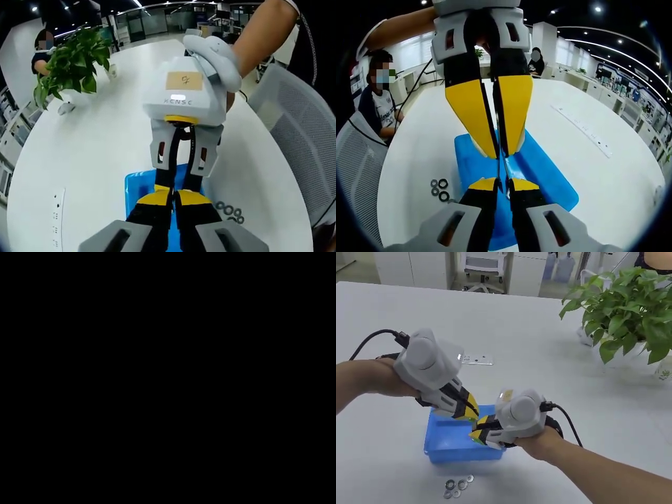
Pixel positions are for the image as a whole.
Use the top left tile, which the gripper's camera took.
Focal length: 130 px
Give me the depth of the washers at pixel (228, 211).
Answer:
Roughly 17.7 cm
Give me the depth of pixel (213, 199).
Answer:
Roughly 20.1 cm
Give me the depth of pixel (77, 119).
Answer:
Roughly 45.1 cm
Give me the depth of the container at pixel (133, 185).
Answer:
Roughly 21.0 cm
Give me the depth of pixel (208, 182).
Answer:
Roughly 22.6 cm
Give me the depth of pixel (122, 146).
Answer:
Roughly 32.0 cm
